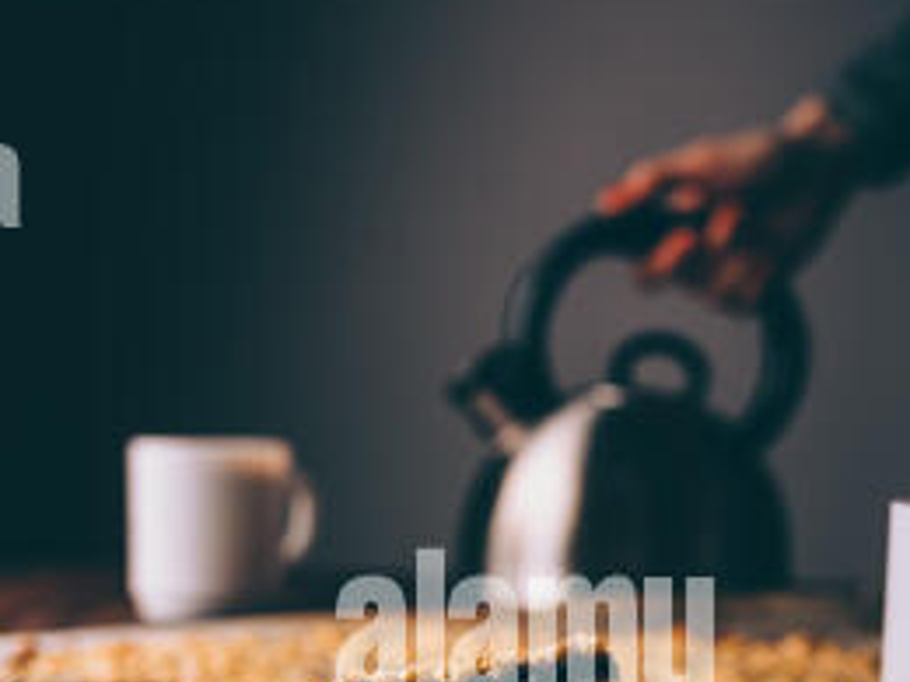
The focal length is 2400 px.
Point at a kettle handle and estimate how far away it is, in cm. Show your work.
Location: (635, 246)
Edges: (526, 267), (806, 368)
Apparent size = sqrt((806 - 526)**2 + (368 - 267)**2) = 298 px
Physical size ~ 17.2 cm
Distance = focal length * physical size / apparent size = 2400 * 17.2 / 298 = 138.5 cm
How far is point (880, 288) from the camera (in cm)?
186.5
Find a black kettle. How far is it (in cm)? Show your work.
Location: (624, 442)
Edges: (491, 347), (789, 564)
Apparent size = sqrt((789 - 491)**2 + (564 - 347)**2) = 369 px
Physical size ~ 20.8 cm
Distance = focal length * physical size / apparent size = 2400 * 20.8 / 369 = 135.3 cm
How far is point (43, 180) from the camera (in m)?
1.797
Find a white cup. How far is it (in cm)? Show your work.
Location: (211, 522)
Edges: (127, 585), (292, 459)
Apparent size = sqrt((292 - 127)**2 + (585 - 459)**2) = 208 px
Physical size ~ 11.8 cm
Distance = focal length * physical size / apparent size = 2400 * 11.8 / 208 = 136.2 cm
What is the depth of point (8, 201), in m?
1.779
